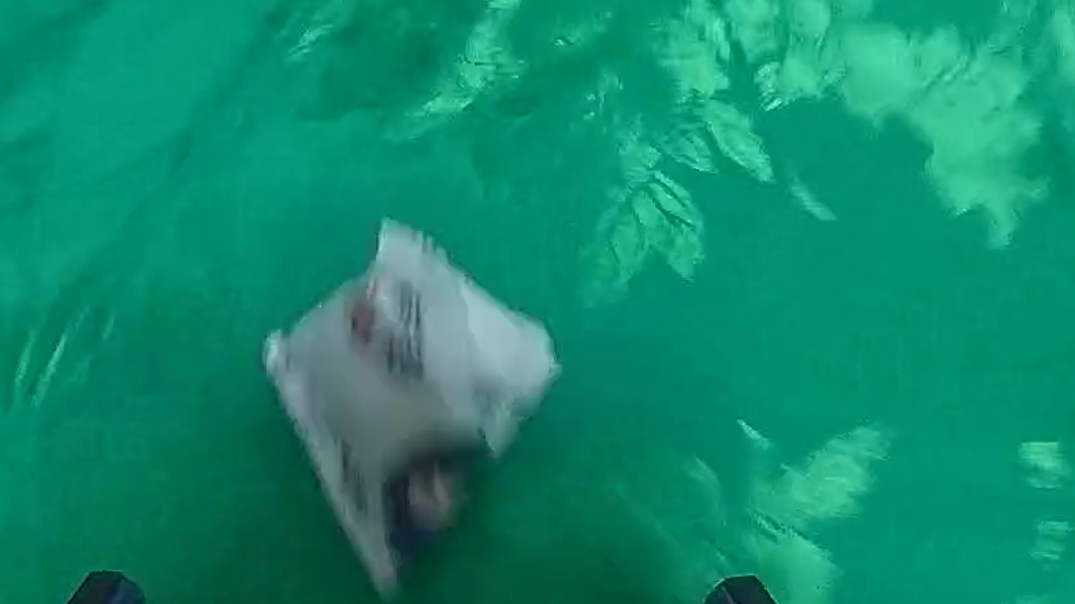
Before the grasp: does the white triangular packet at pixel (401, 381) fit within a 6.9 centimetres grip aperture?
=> Yes
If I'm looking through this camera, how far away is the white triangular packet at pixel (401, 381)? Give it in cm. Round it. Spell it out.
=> Sixteen centimetres
